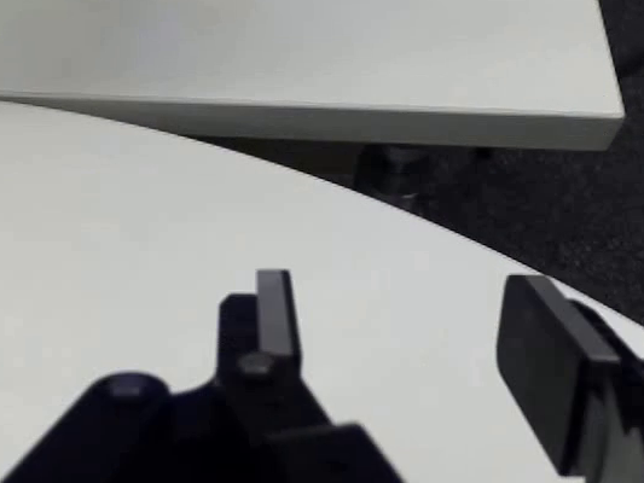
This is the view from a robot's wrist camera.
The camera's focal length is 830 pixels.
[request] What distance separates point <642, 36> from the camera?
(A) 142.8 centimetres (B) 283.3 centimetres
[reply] (A) 142.8 centimetres
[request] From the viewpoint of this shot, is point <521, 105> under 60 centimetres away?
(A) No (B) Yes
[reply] (B) Yes
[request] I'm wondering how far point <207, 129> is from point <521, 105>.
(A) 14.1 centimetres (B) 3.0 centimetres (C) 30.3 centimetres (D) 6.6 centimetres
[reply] (A) 14.1 centimetres
